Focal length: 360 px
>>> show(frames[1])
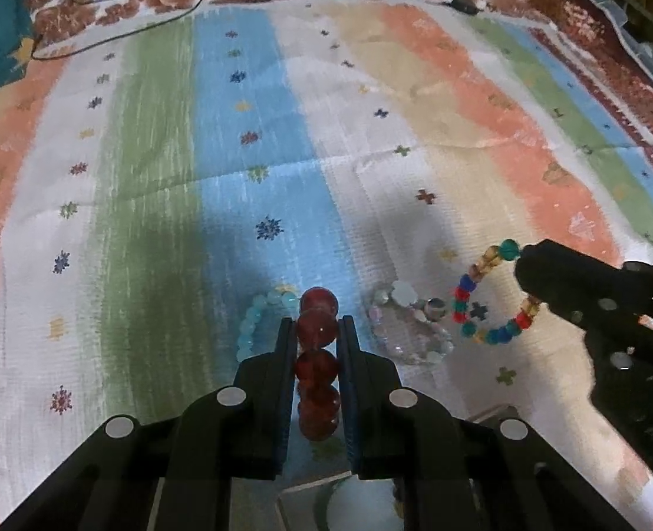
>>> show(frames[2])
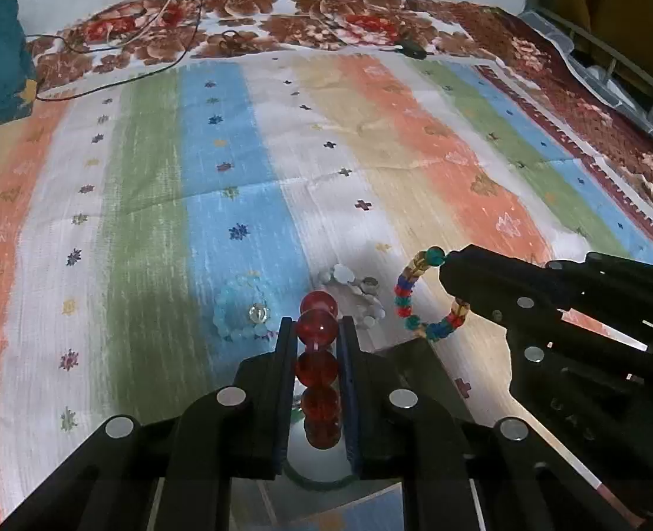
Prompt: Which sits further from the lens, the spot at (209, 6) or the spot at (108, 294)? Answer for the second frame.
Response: That's the spot at (209, 6).

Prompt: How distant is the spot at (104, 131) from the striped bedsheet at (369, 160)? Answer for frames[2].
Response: That's roughly 406 mm.

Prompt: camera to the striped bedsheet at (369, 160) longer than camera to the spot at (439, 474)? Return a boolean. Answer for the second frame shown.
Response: true

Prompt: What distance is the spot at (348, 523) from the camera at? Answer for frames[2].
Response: 214 mm or so.

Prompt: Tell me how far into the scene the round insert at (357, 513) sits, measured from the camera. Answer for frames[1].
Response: The depth is 190 mm.

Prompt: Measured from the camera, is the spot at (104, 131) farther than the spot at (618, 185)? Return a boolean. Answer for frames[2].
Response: false

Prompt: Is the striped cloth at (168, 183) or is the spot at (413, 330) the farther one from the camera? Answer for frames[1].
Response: The striped cloth at (168, 183) is further.

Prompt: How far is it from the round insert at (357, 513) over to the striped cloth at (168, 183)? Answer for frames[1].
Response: My estimate is 308 mm.

